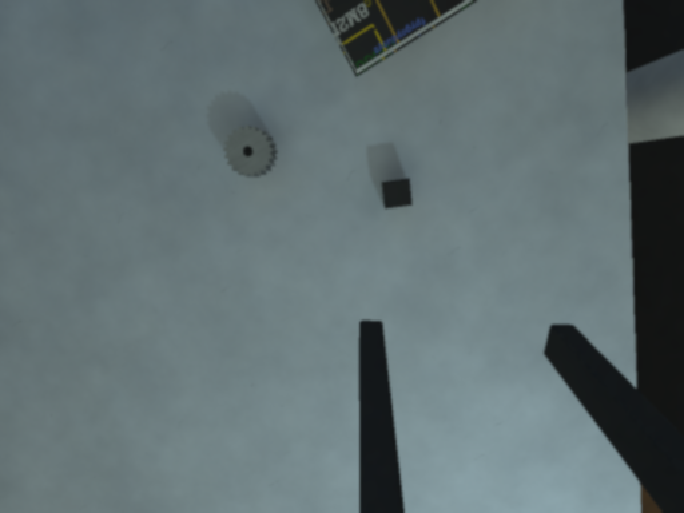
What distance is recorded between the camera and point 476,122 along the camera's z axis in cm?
29.8

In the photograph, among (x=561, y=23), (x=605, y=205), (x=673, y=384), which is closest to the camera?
(x=561, y=23)

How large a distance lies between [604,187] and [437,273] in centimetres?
15.1

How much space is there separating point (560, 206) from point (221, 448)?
0.38 m

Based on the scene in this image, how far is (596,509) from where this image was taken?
36.3cm

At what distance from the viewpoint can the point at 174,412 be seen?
0.36 m

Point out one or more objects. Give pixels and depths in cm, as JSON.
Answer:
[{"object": "gear", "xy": [242, 151], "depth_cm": 29.0}, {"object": "cube", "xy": [397, 193], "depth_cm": 29.0}]

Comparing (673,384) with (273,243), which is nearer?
(273,243)

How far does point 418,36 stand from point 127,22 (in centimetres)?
22.9

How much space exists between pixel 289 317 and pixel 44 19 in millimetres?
310

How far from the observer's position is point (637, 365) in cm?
81.4

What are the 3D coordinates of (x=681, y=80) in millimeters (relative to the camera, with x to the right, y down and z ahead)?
(335, -173, 366)

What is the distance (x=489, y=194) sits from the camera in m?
0.31

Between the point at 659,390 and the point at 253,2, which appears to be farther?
the point at 659,390

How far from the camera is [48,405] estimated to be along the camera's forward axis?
14.27 inches

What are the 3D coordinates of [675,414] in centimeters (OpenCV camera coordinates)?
(65.4, 31.1, 72.9)

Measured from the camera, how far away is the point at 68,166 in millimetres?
317

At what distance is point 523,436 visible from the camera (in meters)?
0.35
